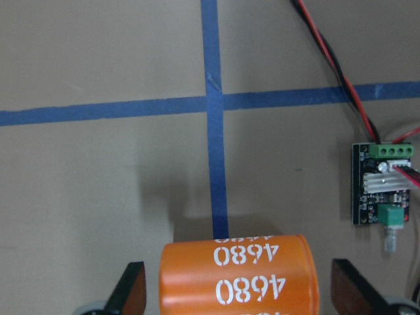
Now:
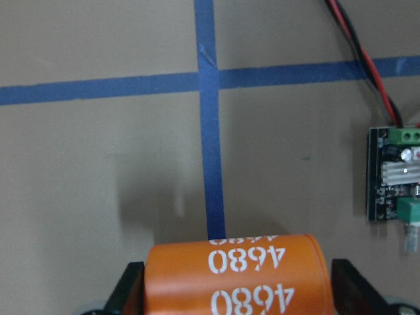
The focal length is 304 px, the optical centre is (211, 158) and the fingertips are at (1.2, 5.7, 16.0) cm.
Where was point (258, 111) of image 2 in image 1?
[257, 129]
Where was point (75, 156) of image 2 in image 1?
[100, 167]
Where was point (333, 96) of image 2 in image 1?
[320, 117]
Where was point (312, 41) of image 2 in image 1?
[302, 70]
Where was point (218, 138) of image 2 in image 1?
[223, 151]
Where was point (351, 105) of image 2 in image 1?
[336, 125]
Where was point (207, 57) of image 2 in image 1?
[214, 83]
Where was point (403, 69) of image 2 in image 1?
[381, 93]
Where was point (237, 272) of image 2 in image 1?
[238, 265]
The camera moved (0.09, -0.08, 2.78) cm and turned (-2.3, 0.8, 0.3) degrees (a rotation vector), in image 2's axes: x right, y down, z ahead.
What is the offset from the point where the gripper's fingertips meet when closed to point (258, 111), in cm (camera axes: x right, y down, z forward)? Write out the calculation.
Match in image 1: (257, 129)
Lens distortion: small
Corrected for the turn = (257, 129) rotated by (2.3, -0.8, -0.3) degrees = (253, 116)
Parallax in x = 253 - 258 = -5 px, too small to triangulate
Estimated depth ~ 16.5 cm
Right of the camera = (x - centre x) * depth / focal length = (258 - 211) * 16.5 / 304 = 2.6 cm
Down from the camera = (y - centre y) * depth / focal length = (111 - 158) * 16.5 / 304 = -2.6 cm
Offset = (right, down, depth) - fingertips = (2.6, -2.6, 16.5) - (1.2, 5.7, 16.0) = (1.4, -8.3, 0.5) cm
Would closing now pinch that exact spot? no
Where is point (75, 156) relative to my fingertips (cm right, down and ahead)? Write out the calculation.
Match in image 1: (100, 167)
Lens distortion: small
Corrected for the turn = (100, 167) rotated by (2.3, -0.8, -0.3) degrees = (95, 155)
Parallax in x = 95 - 75 = 20 px
Pixels from centre = 95 - 211 = -116 px
Depth = (focal length * move right - pixels from centre * move ahead) / parallax = (304 * 0.09 - (-116) * 2.78) / 20 = (27.36 - (-322.48)) / 20 = 349.84 / 20 = 17.5 cm
Right of the camera = (x - centre x) * depth / focal length = (75 - 211) * 17.5 / 304 = -7.8 cm
Down from the camera = (y - centre y) * depth / focal length = (156 - 158) * 17.5 / 304 = -0.1 cm
Offset = (right, down, depth) - fingertips = (-7.8, -0.1, 17.5) - (1.2, 5.7, 16.0) = (-9.0, -5.8, 1.5) cm
Would closing now pinch that exact spot? no
